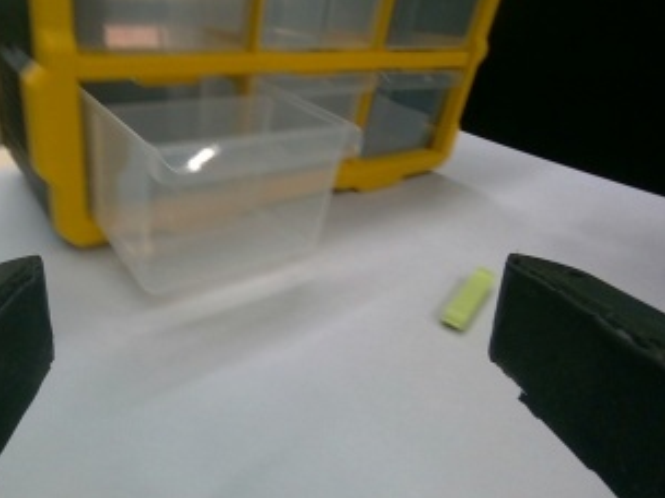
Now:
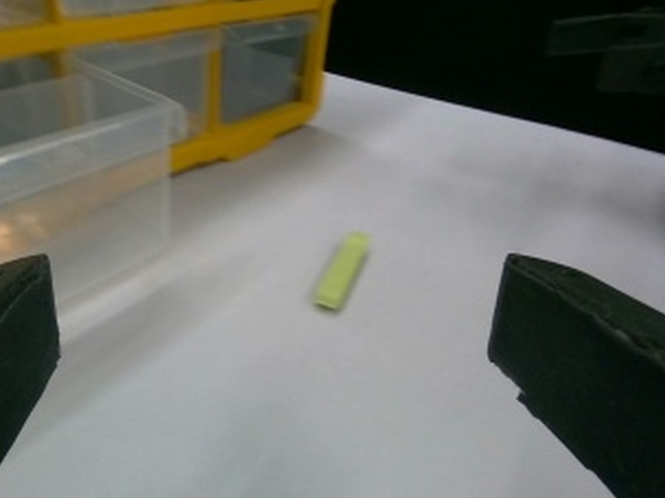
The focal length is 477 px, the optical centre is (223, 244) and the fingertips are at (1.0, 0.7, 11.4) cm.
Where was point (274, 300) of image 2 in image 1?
[402, 312]
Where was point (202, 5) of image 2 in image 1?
[365, 51]
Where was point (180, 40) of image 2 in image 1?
[342, 79]
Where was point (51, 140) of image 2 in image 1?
[261, 137]
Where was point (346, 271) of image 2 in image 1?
[472, 299]
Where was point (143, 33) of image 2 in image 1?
[314, 69]
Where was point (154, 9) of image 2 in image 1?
[326, 51]
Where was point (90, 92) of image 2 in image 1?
[271, 110]
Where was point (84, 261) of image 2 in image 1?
[238, 250]
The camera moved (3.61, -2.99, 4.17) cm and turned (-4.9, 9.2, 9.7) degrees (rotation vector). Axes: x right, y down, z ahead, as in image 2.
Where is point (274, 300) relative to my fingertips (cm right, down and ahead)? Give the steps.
In image 1: (402, 312)
Lens distortion: small
Without the rotation = (402, 312) rotated by (4.9, -9.2, -9.7) degrees = (323, 246)
Parallax in y = 246 - 300 = -54 px
Pixels from centre = 246 - 244 = 2 px
Depth = (focal length * move down - pixels from centre * move ahead) / parallax = (477 * (-2.99) - 2 * 4.17) / (-54) = (-1426.23 - 8.34) / (-54) = -1434.57 / (-54) = 26.6 cm
Right of the camera = (x - centre x) * depth / focal length = (274 - 223) * 26.6 / 477 = 2.8 cm
Down from the camera = (y - centre y) * depth / focal length = (300 - 244) * 26.6 / 477 = 3.1 cm
From the fingertips = (right, down, depth) - fingertips = (2.8, 3.1, 26.6) - (1.0, 0.7, 11.4) = (1.8, 2.4, 15.2) cm
Would the fingertips close on that exact spot? no
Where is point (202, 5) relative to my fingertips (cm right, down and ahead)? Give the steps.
In image 1: (365, 51)
Lens distortion: small
Without the rotation = (365, 51) rotated by (4.9, -9.2, -9.7) degrees = (251, -7)
Parallax in x = 251 - 202 = 49 px
Pixels from centre = 251 - 223 = 28 px
Depth = (focal length * move right - pixels from centre * move ahead) / parallax = (477 * 3.61 - 28 * 4.17) / 49 = (1721.97 - 116.76) / 49 = 1605.21 / 49 = 32.8 cm
Right of the camera ~ -1.5 cm
Down from the camera ~ -16.7 cm
From the fingertips = (right, down, depth) - fingertips = (-1.5, -16.7, 32.8) - (1.0, 0.7, 11.4) = (-2.5, -17.4, 21.4) cm
Would the fingertips close on that exact spot? no
